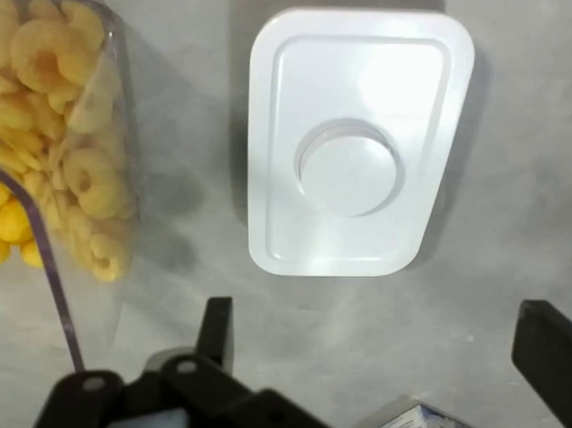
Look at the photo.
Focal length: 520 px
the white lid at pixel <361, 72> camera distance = 9.6 inches
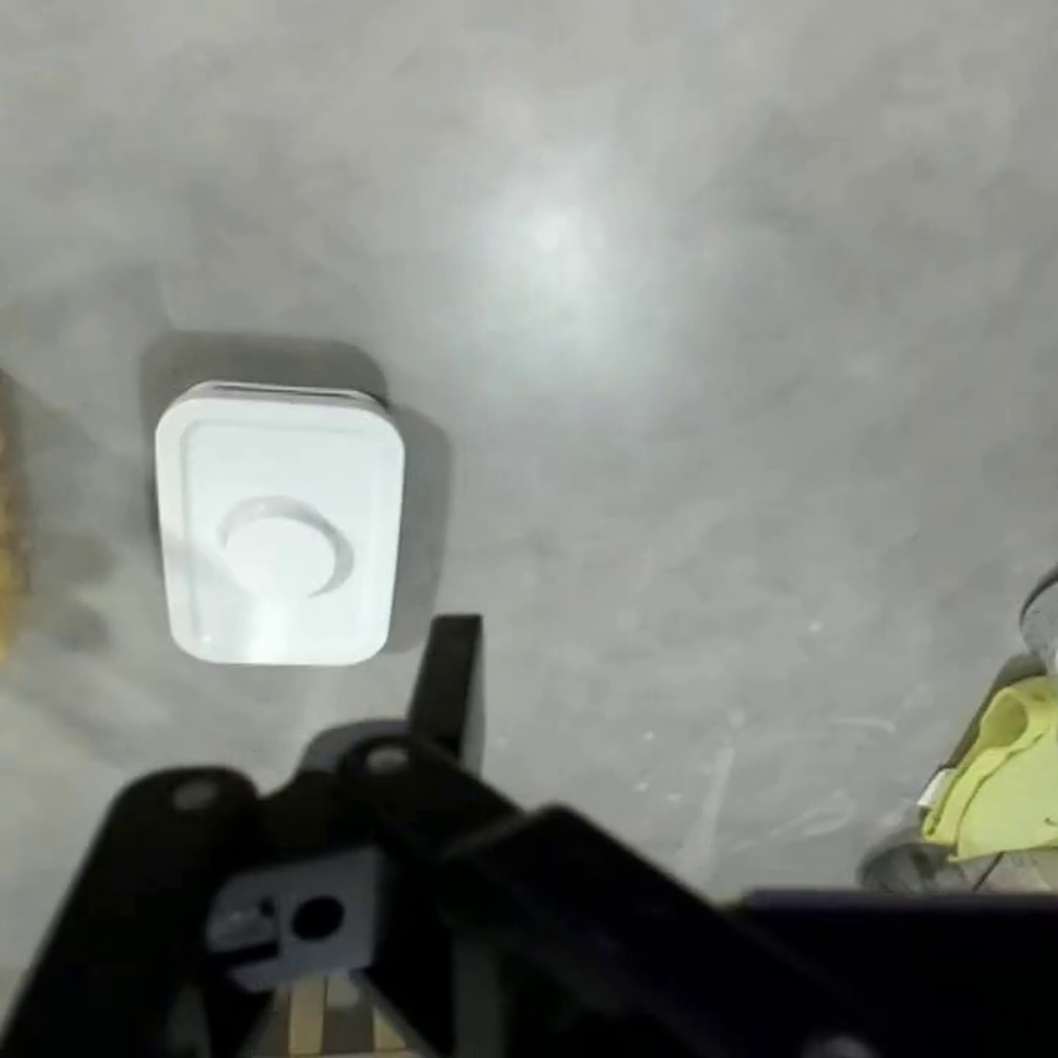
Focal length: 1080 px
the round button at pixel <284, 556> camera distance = 19.4 inches
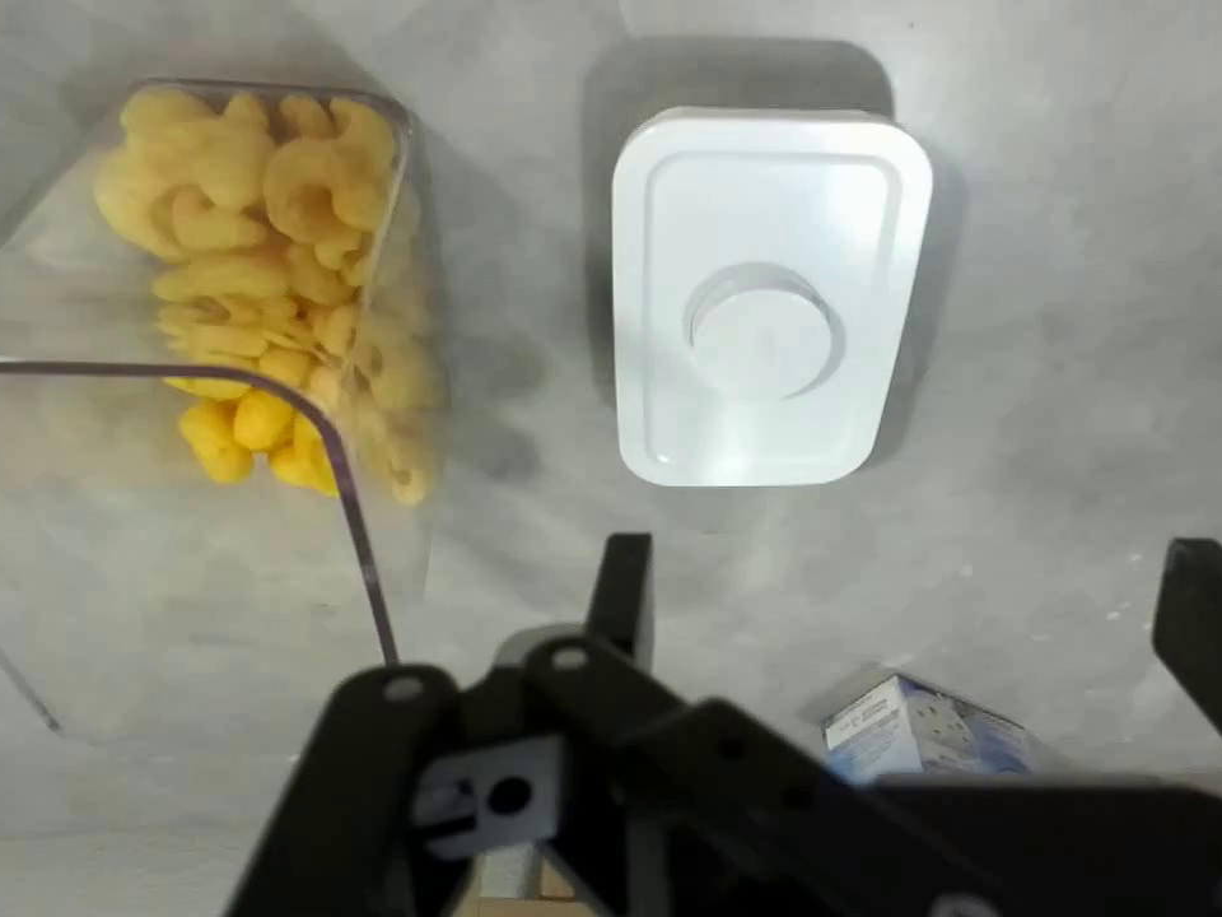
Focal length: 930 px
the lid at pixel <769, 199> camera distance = 12.0 inches
